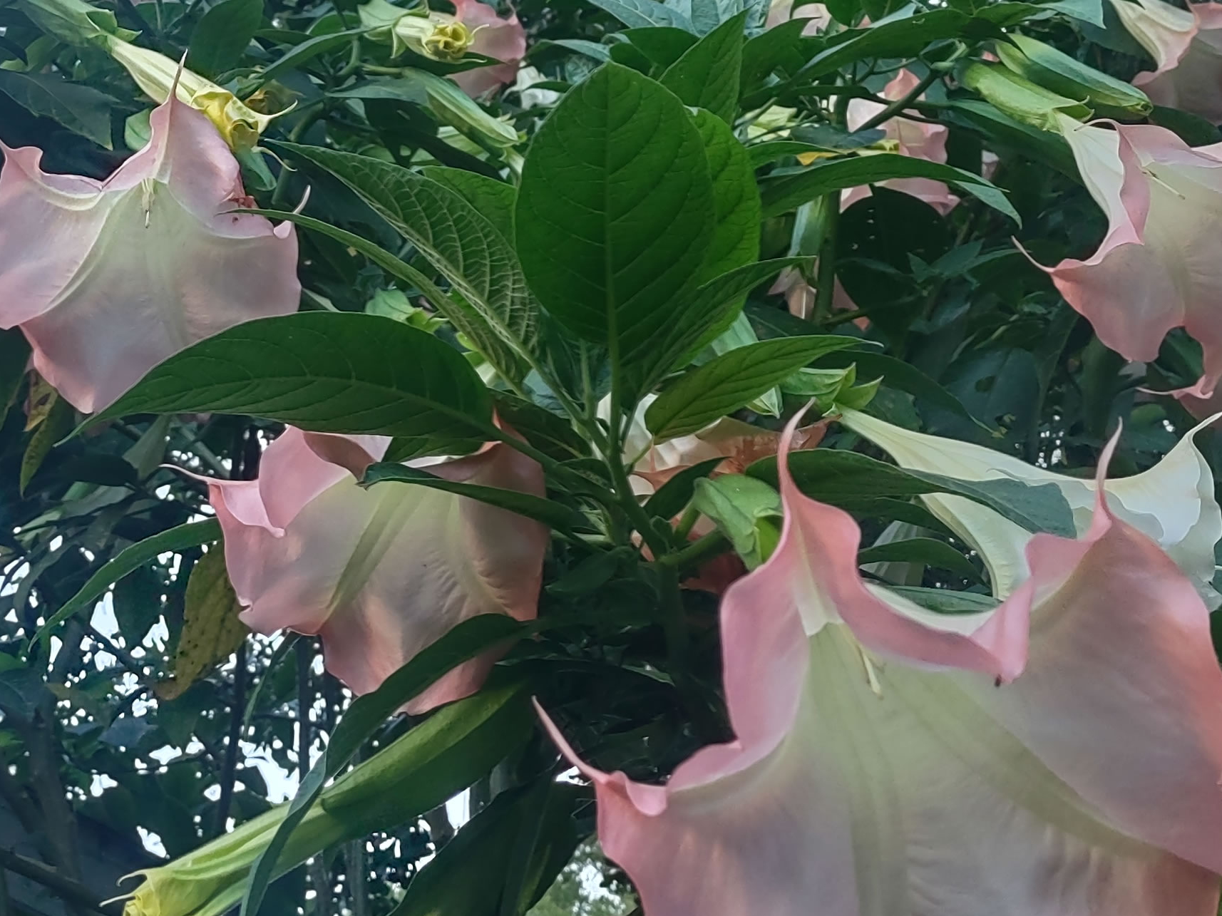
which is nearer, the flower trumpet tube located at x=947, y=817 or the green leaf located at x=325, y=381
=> the flower trumpet tube
